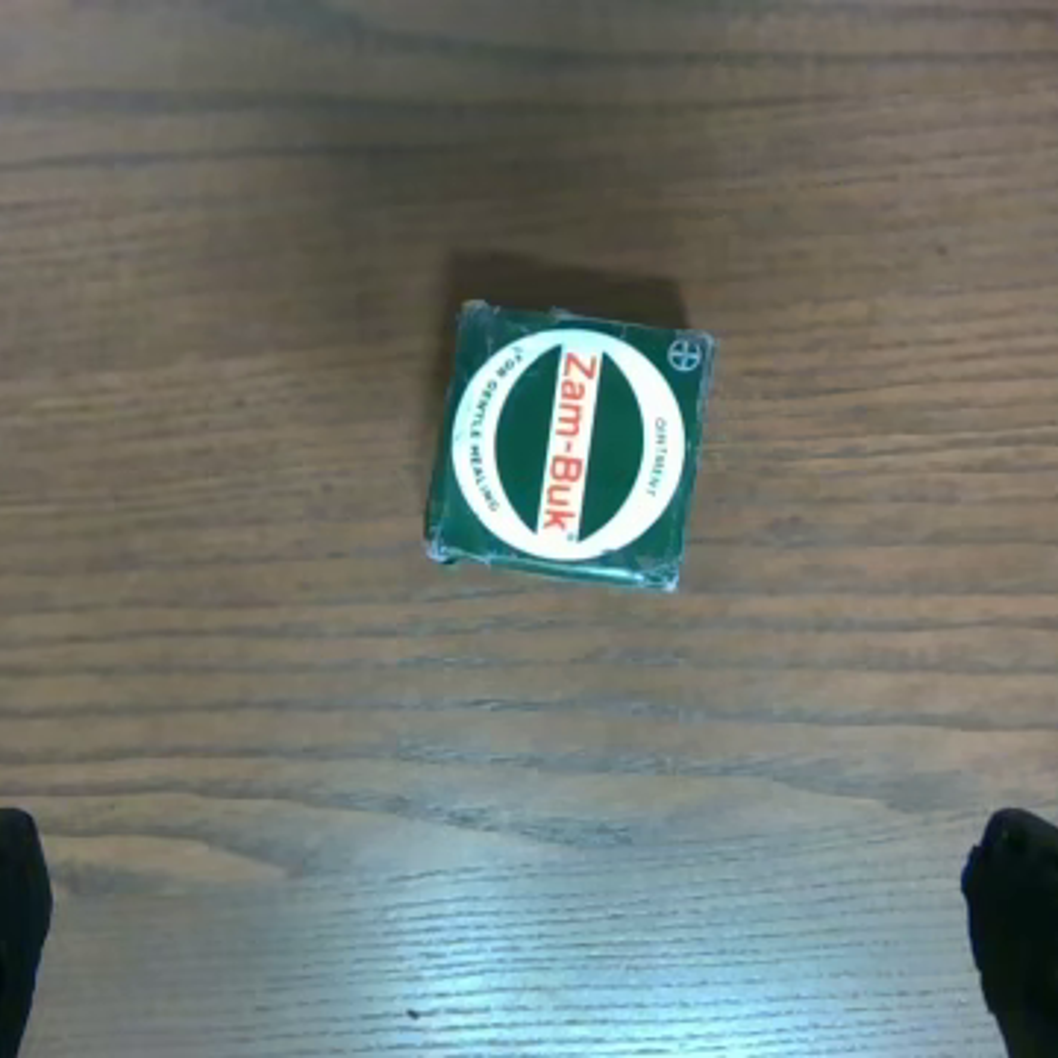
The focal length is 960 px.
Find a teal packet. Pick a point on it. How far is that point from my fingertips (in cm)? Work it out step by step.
Where the fingertips would meet: pixel (487, 867), depth ≈ 9.5 cm
Teal packet: pixel (565, 468), depth ≈ 23.0 cm
Ahead = object depth - fingertip depth = 23.0 - 9.5 = 13.5 cm
Right of the fingertips ≈ 1.7 cm
Down from the fingertips ≈ -4.8 cm
Straight-line distance = √(ahead² + right² + down²) = √(13.5² + 1.7² + (-4.8)²) = 14.4 cm
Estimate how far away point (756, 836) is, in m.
0.251
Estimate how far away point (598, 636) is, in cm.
25.5
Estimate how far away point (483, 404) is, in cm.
23.1
